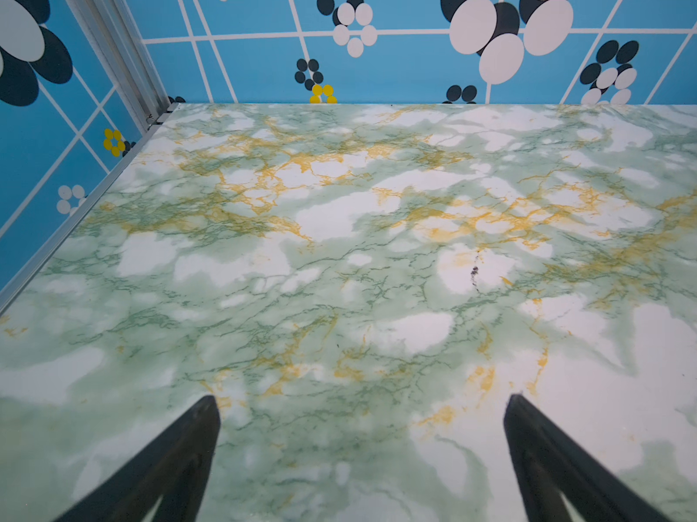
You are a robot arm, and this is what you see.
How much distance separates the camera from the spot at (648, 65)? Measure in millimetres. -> 357
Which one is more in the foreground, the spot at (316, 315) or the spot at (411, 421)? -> spot at (411, 421)
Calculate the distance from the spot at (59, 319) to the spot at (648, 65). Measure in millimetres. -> 661
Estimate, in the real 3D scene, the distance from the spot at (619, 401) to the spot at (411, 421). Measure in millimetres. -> 116
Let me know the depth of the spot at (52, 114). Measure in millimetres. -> 291
